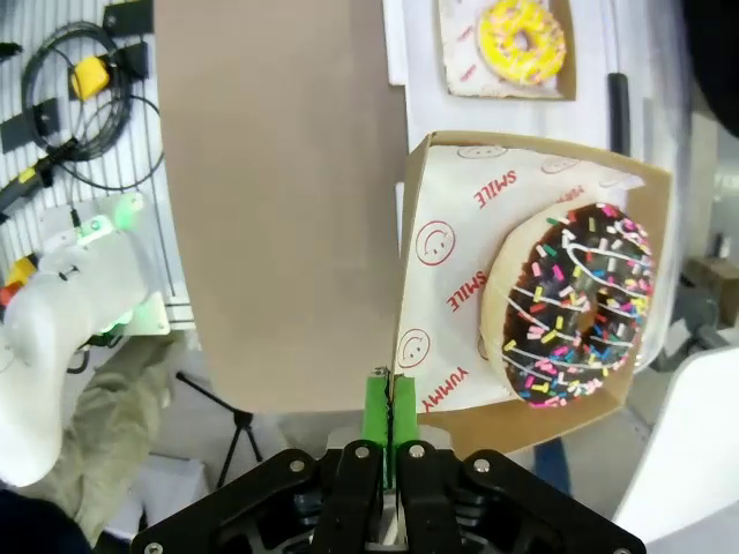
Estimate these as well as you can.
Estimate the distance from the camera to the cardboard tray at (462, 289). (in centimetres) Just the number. 17
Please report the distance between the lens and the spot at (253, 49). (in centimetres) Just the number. 38
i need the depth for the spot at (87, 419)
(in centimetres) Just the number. 83
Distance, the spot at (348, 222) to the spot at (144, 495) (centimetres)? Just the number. 179
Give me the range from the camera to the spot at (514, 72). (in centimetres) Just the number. 36
